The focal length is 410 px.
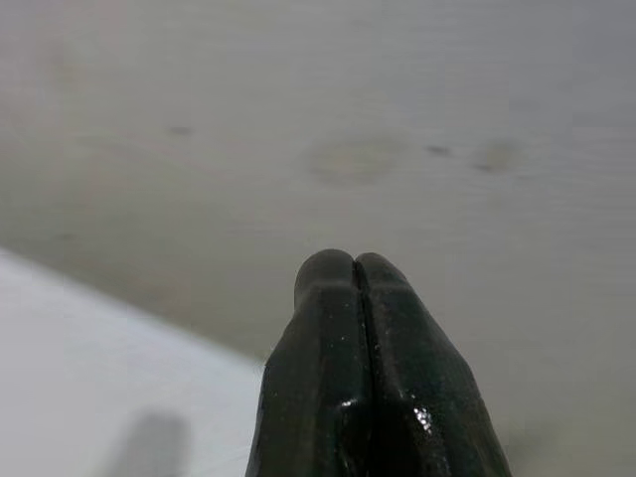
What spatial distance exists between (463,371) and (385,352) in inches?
0.52

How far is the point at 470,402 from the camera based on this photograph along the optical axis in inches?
2.37

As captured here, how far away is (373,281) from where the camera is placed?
0.260ft

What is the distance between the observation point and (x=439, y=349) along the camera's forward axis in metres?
0.064

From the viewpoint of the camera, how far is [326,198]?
0.342m

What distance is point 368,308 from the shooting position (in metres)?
0.072

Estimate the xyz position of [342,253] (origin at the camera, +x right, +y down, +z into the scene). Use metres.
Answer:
(0.005, 0.004, 0.095)

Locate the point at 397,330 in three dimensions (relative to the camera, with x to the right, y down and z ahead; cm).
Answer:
(1.3, 1.5, 6.6)

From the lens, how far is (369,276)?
8.2 centimetres

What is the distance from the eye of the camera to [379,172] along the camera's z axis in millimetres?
316

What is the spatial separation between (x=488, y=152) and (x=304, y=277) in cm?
23.6

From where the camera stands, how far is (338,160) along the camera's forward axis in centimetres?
32.6

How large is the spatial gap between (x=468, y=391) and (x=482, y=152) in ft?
0.823

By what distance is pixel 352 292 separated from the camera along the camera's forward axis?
0.074 meters

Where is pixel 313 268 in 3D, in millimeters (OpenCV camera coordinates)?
(-1, 7, 87)
